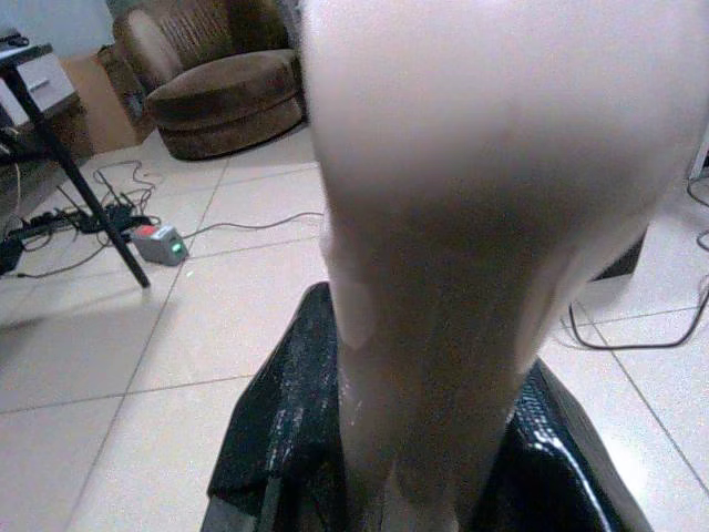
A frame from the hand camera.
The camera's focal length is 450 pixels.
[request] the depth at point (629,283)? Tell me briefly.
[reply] The camera is 39.0 inches from point (629,283).
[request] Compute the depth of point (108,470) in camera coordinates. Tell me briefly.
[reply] That's 34.2 inches.
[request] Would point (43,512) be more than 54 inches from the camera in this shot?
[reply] no
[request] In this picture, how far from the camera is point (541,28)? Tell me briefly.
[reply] Estimated at 1.9 inches.
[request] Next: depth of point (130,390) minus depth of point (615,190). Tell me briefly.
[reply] by 38.1 inches
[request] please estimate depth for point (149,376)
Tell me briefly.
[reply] Approximately 41.1 inches.
